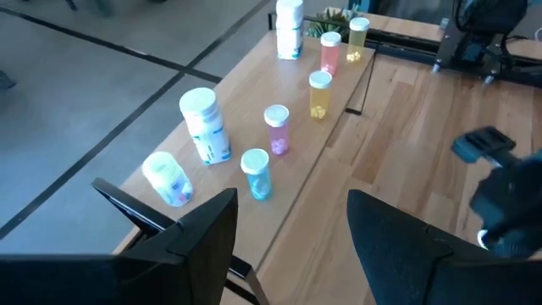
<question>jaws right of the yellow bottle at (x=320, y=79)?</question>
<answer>No</answer>
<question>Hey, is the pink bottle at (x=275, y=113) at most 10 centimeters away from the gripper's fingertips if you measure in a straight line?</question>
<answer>No</answer>
